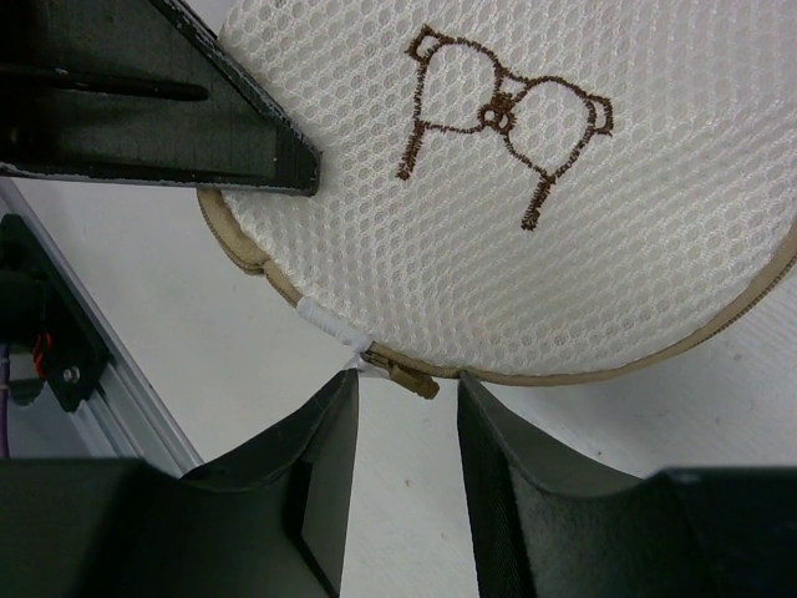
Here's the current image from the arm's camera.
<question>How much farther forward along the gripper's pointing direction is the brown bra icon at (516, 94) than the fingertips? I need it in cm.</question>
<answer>4 cm.</answer>
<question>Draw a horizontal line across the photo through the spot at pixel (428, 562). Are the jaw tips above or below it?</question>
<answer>Above.</answer>
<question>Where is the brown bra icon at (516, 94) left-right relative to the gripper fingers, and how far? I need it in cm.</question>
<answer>Right: 3 cm.</answer>
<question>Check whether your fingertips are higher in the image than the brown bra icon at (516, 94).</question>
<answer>No.</answer>
